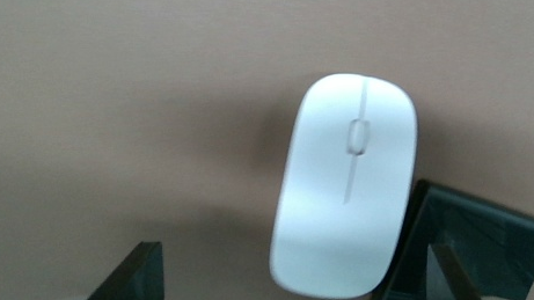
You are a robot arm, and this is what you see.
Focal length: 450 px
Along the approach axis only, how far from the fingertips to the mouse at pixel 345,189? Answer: 2 in
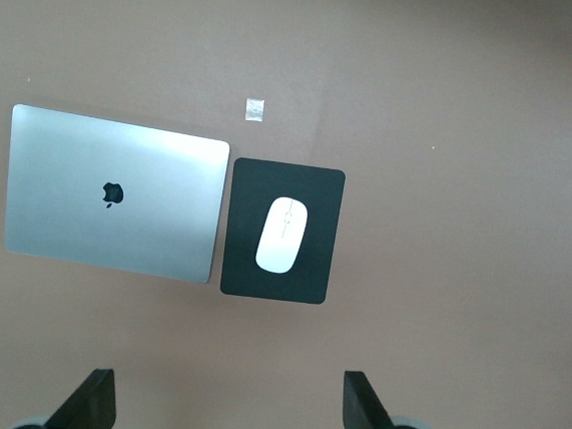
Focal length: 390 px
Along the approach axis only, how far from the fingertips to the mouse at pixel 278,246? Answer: 17 in
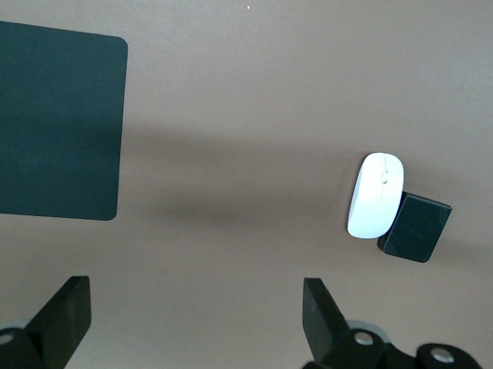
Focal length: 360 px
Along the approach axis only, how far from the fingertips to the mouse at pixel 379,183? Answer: 11 in
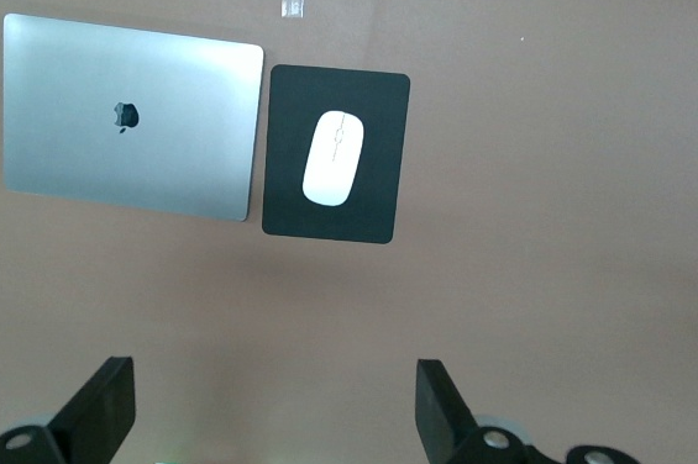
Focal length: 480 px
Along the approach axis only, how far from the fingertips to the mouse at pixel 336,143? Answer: 16 in
